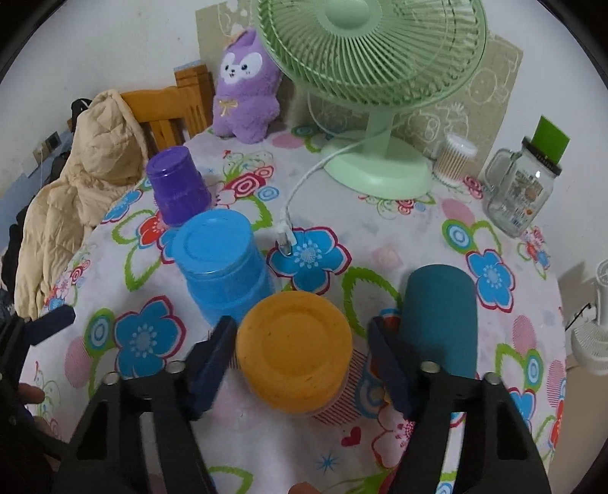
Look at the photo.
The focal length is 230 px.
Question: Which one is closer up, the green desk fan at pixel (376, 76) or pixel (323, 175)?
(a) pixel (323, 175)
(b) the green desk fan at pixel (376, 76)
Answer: b

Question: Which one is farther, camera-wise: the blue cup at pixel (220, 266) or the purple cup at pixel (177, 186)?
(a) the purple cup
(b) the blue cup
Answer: a

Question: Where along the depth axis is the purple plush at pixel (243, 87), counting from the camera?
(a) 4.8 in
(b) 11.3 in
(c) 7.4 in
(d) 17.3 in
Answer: b

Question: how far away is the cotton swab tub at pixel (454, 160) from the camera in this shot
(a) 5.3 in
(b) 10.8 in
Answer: b

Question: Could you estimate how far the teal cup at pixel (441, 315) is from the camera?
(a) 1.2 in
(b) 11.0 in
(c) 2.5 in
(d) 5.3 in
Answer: d

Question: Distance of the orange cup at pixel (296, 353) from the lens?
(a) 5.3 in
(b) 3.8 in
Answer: b

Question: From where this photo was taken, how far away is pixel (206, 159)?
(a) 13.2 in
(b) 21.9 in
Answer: a

